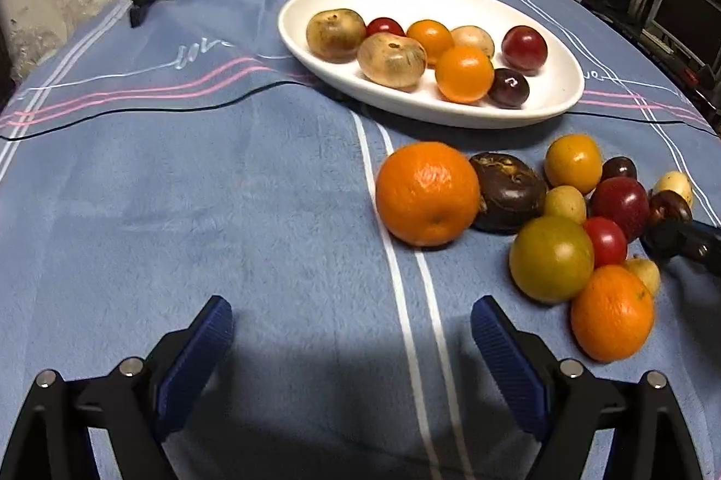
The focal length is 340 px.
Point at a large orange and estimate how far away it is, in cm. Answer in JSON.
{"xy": [427, 194], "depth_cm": 12.7}
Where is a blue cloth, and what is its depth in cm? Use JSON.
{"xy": [354, 435], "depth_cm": 10.1}
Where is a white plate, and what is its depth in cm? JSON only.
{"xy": [409, 1], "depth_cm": 30.7}
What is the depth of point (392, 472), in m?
0.09
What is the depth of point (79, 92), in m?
0.22
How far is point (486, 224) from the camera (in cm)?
15.3
